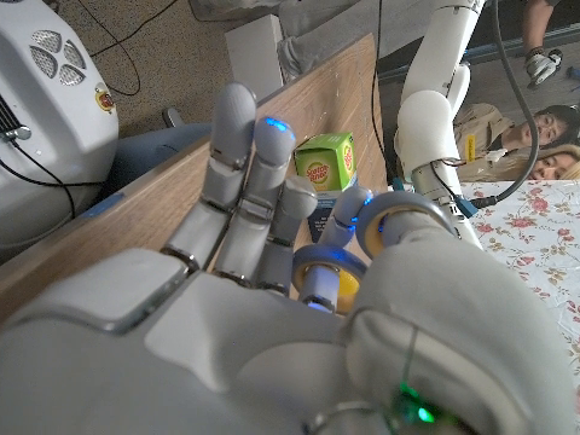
So how far away from us is the spot at pixel (x=438, y=61) in this picture (cm)?
About 46.1 cm.
So how far away from us is the spot at pixel (x=395, y=81) in this picture (cm)?
About 181.0 cm.
So how far away from us is the spot at pixel (x=332, y=175) in this picture (cm)?
About 33.6 cm.
So how far away from us is the spot at pixel (x=192, y=76) in this picture (cm)?
About 127.5 cm.
